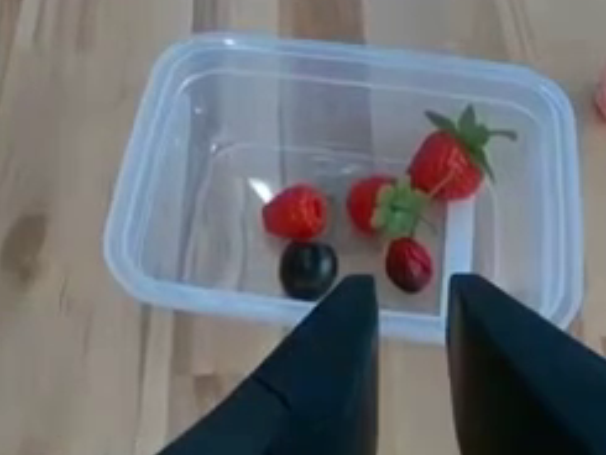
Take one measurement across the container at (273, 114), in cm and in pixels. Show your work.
Real span ≈ 18.4 cm
Edges: (125, 162), (580, 215)
Span in pixels = sqrt((580 - 125)^2 + (215 - 162)^2) = 458 px
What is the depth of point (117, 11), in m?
0.408
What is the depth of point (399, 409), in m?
0.308
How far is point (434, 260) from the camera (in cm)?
34.2
